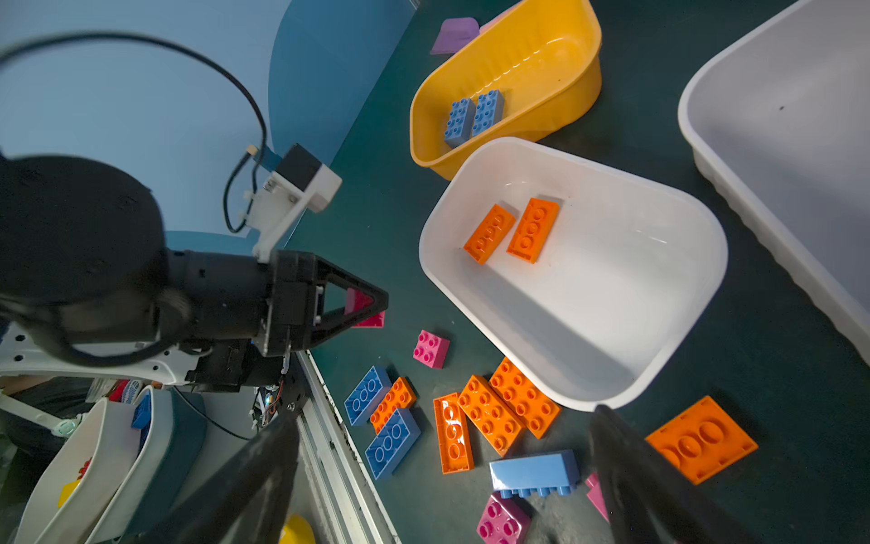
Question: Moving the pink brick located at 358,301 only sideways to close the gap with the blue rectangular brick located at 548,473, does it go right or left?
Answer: Right

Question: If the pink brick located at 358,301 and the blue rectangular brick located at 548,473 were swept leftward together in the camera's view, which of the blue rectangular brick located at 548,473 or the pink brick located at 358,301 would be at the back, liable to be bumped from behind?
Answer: The blue rectangular brick

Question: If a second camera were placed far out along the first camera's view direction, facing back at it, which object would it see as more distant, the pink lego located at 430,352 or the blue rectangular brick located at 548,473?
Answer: The blue rectangular brick

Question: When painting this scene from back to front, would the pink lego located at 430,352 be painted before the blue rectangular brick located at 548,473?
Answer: Yes

